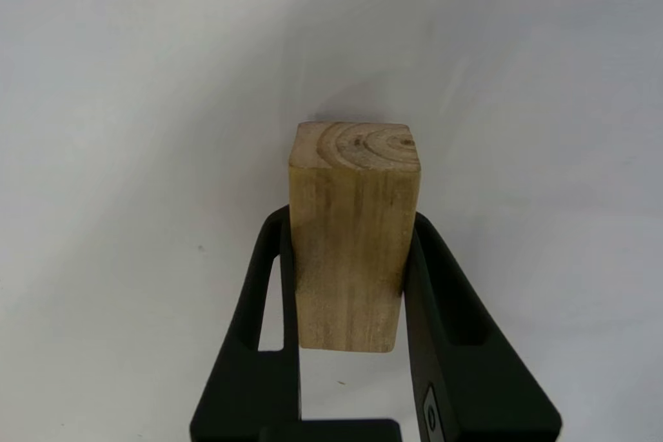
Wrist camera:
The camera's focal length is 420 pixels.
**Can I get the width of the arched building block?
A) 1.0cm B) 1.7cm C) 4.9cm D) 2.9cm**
D)

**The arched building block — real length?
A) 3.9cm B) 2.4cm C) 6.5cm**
C)

